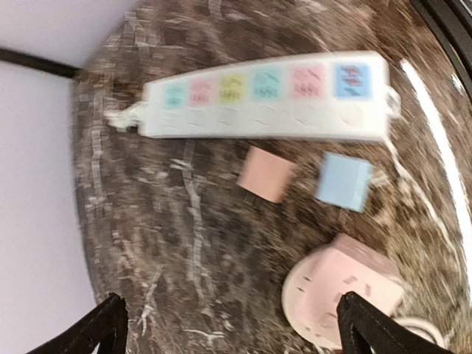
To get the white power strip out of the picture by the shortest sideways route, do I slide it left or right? Right.
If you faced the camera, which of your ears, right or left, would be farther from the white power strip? Right.
